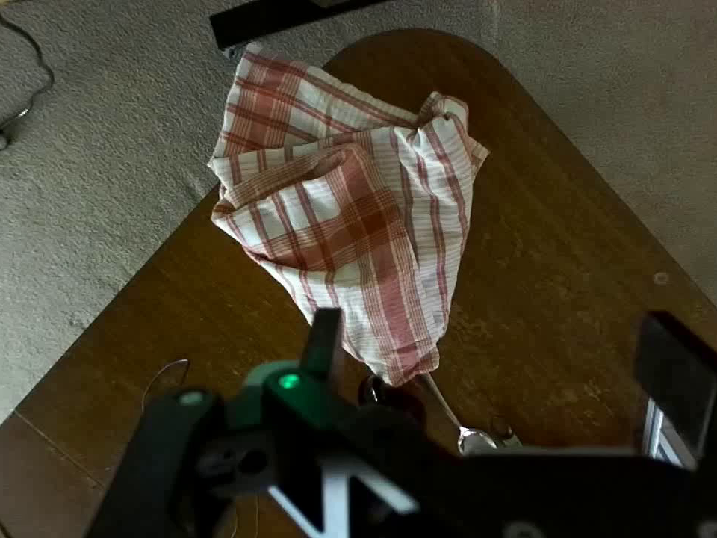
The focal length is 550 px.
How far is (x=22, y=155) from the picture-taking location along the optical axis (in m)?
1.50

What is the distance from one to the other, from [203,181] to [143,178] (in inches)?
6.41

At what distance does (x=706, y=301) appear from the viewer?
576 millimetres

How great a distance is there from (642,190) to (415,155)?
37.75 inches

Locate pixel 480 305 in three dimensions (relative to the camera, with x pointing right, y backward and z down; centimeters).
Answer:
(14.0, -62.1, 4.2)

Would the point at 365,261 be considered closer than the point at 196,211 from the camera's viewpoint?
Yes

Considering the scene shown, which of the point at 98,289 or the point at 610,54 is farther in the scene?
the point at 98,289

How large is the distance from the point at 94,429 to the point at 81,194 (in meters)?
0.94

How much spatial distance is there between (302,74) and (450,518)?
54.7cm

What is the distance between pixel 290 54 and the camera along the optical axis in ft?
4.27

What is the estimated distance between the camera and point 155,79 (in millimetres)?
1382

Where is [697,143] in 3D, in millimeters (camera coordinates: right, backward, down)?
(769, -1213, -284)

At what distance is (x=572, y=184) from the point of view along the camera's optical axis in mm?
565

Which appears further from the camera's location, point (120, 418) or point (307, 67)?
point (120, 418)

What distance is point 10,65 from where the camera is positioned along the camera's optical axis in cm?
143.1

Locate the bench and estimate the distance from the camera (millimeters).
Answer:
(544, 276), 598 millimeters

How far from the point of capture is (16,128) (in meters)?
1.48

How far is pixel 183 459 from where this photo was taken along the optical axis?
3.63 inches
